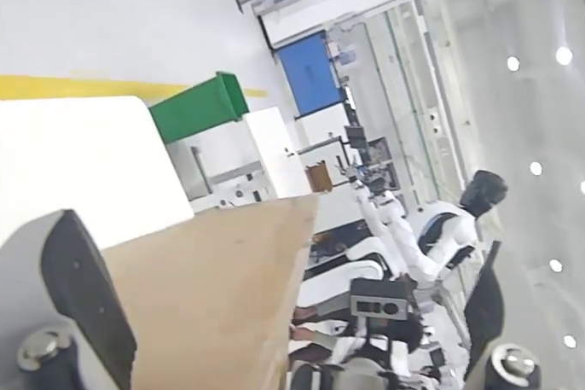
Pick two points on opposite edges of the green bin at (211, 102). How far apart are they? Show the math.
Physical size ~ 22.1 cm
Edge pixels: (190, 87), (208, 128)
Apparent size = sqrt((208 - 190)**2 + (128 - 87)**2) = 45 px
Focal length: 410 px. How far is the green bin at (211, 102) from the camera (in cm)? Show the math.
Distance from the camera = focal length * physical size / apparent size = 410 * 22.1 / 45 = 201.4 cm
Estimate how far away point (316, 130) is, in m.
6.418
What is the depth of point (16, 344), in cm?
8.0
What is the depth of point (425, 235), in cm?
196.1
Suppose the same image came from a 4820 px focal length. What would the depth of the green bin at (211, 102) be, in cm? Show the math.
Distance from the camera = focal length * physical size / apparent size = 4820 * 22.1 / 45 = 2367.2 cm
